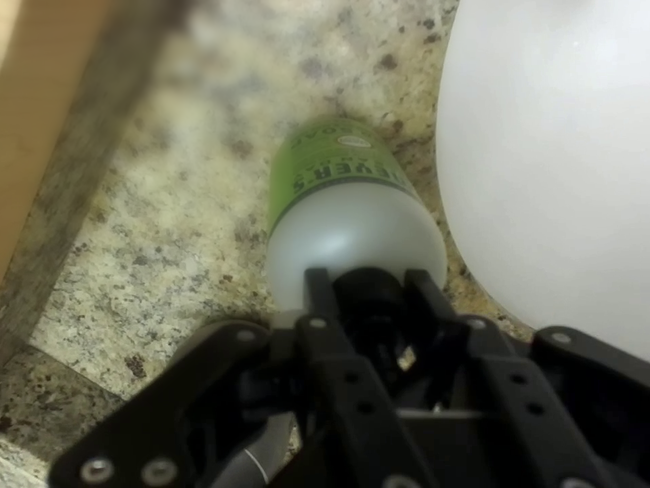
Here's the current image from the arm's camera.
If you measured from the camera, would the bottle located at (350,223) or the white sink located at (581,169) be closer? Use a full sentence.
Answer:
Of the bottle located at (350,223) and the white sink located at (581,169), the shallower in depth is the bottle.
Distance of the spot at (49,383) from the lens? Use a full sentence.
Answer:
The photo places the spot at (49,383) at a depth of 35.4 cm.
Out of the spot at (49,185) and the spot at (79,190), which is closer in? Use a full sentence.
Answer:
Depth-wise, of the spot at (49,185) and the spot at (79,190), the nearer is the spot at (49,185).
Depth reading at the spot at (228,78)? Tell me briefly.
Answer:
The spot at (228,78) is at a depth of 27.7 cm.
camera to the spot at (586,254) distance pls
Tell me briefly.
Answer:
The spot at (586,254) sits 30.4 cm from the camera.
